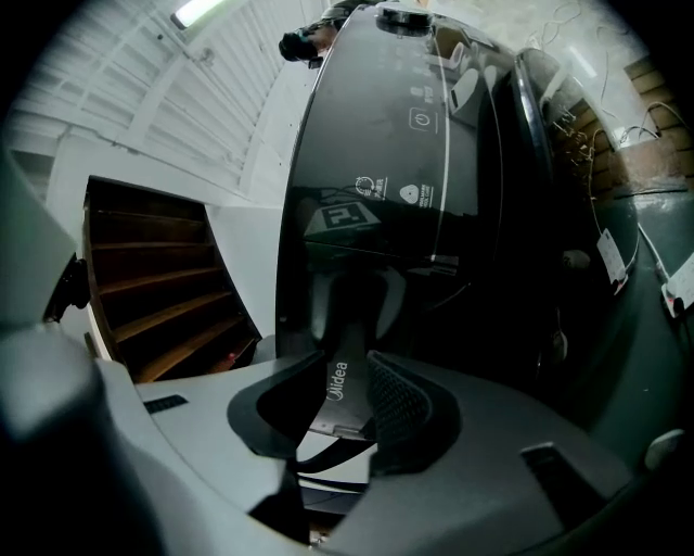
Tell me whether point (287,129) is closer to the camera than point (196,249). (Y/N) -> N.
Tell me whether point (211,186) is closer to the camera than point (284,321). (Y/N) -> N.
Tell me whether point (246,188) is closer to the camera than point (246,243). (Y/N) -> N.
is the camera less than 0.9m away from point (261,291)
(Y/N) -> N.
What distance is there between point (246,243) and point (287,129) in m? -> distance from point (246,243) to point (287,129) is roughly 2.85m
